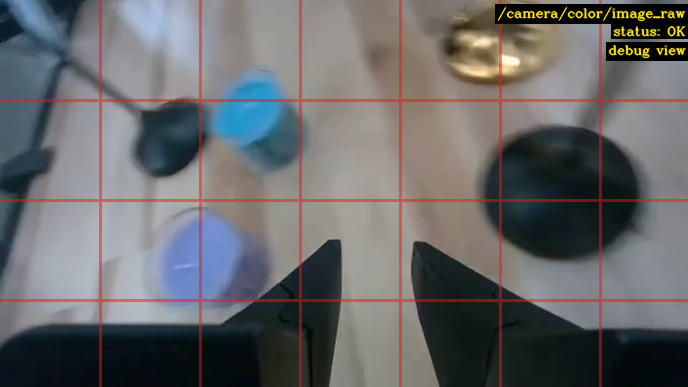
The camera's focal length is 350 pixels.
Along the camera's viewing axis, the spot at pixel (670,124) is 0.17 m out.
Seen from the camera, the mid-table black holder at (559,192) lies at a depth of 0.15 m.
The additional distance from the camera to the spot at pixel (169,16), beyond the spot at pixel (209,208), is 0.12 m.
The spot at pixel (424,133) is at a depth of 0.21 m.
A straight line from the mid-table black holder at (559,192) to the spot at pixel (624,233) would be 0.03 m long.
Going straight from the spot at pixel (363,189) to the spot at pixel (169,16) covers 0.30 m.
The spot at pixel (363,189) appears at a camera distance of 0.20 m.
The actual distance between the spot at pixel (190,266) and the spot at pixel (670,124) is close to 0.24 m.
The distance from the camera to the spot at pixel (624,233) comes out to 0.15 m.
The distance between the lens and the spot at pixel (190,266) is 0.18 m.
